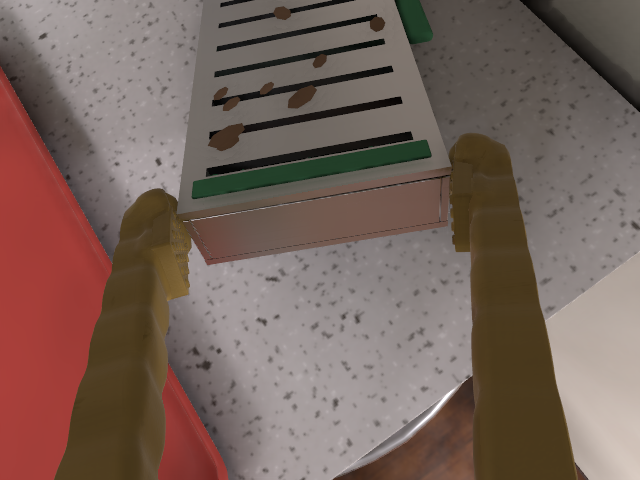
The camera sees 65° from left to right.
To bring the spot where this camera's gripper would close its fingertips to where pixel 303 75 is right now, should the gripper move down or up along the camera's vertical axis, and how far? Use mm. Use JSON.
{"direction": "up", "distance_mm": 50}

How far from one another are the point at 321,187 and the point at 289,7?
0.385 ft

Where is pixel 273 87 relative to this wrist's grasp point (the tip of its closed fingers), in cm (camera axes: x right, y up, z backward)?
(-1.7, 4.5, -2.5)

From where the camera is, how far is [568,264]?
0.785 ft

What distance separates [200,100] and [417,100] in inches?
3.38

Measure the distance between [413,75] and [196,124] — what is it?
0.276 feet

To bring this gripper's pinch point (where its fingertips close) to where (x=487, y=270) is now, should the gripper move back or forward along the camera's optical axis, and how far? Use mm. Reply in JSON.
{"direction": "back", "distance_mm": 72}

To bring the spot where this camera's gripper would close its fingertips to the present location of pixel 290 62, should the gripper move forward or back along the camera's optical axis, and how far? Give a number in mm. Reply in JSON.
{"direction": "forward", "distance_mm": 38}

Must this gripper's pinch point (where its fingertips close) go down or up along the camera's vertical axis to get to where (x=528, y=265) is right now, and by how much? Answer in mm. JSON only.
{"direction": "down", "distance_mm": 21}

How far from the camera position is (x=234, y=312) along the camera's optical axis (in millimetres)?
252

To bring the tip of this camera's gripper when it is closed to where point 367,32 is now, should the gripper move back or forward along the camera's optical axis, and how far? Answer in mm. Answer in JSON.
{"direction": "forward", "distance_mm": 37}

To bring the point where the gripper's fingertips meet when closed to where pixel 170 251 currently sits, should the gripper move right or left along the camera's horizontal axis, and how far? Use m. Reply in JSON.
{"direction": "left", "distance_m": 0.040}

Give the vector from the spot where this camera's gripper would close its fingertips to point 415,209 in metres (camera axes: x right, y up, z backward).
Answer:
(0.035, -0.005, 0.001)

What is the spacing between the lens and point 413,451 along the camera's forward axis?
1.072 meters

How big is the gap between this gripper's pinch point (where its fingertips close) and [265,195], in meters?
0.019

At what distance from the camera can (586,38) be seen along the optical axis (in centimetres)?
27.5

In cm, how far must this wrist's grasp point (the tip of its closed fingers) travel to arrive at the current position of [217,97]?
6.2

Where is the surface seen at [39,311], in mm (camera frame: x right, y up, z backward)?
(-146, -37, -261)

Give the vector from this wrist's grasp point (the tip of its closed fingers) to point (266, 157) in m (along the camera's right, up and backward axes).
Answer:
(-0.017, 0.013, -0.001)

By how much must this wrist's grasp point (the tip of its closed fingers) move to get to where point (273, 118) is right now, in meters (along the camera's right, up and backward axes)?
(-0.015, 0.030, -0.013)
